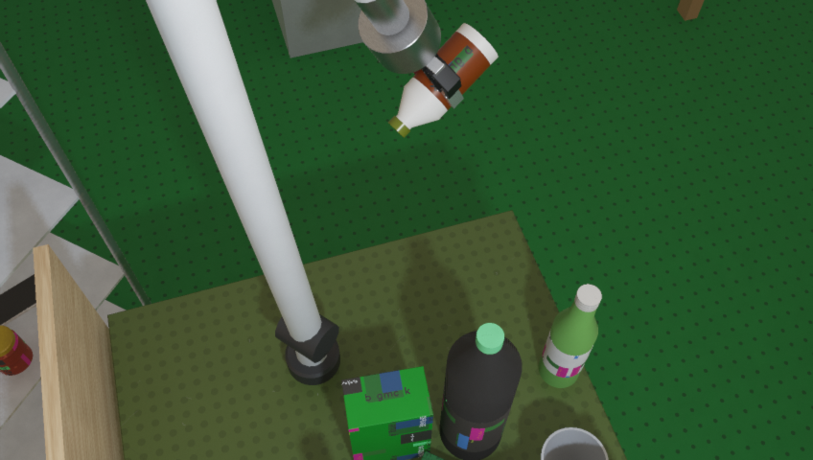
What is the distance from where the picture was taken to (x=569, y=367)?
109.1cm

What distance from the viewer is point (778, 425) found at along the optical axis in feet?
6.040

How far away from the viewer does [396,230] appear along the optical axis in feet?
6.988

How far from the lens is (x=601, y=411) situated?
113.6 centimetres

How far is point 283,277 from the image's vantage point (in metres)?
0.895

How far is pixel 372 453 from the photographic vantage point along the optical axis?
1048 millimetres

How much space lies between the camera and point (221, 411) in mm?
1135

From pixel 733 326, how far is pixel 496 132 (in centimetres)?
83.4

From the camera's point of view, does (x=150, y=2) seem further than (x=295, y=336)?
No

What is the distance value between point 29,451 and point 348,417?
3.868ft

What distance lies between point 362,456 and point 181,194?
4.381 ft

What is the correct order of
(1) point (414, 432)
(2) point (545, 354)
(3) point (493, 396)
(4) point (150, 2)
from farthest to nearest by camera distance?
1. (2) point (545, 354)
2. (1) point (414, 432)
3. (3) point (493, 396)
4. (4) point (150, 2)

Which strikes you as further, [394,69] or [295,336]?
[295,336]

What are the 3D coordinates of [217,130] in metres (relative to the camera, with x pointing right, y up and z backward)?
(-0.156, 0.082, -0.654)

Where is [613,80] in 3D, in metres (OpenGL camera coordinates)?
(0.632, 0.456, -2.426)

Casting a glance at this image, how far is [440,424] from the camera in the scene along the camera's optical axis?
1.091m

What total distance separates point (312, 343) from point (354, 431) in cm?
14.7
